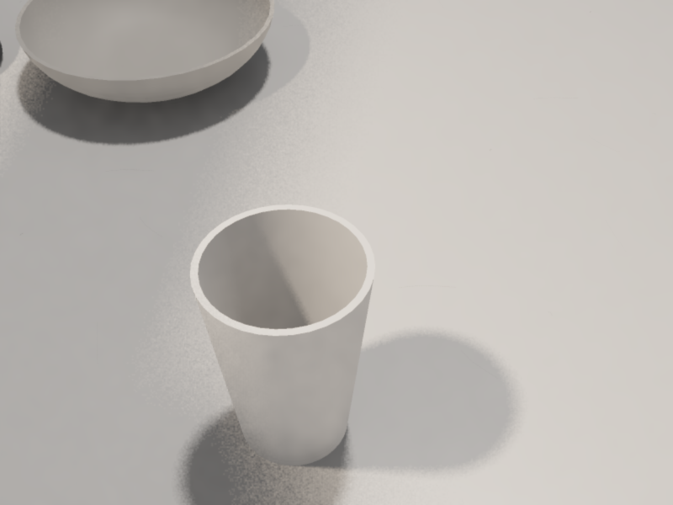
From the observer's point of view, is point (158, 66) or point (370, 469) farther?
point (158, 66)

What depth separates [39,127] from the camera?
1.871 feet

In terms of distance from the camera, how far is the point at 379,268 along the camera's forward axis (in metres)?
0.470

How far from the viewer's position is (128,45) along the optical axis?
638 millimetres

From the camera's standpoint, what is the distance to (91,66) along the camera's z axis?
617 millimetres

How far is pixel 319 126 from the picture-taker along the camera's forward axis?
0.568m

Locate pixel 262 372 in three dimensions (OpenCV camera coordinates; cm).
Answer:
(-2.8, 4.6, 32.2)

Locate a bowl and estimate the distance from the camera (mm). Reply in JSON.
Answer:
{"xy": [141, 44], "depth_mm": 640}

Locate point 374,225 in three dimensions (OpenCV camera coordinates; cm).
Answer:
(2.3, -1.6, 49.6)

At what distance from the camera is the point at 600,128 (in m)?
0.563

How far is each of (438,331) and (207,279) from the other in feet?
0.482

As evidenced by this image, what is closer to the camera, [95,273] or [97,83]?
[95,273]

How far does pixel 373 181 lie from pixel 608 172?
148 millimetres

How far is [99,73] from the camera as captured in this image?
610mm

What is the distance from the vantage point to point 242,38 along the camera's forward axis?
0.624m

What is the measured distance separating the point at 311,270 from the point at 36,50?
0.329 metres

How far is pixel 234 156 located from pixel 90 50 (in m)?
0.170

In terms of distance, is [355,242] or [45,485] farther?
[45,485]
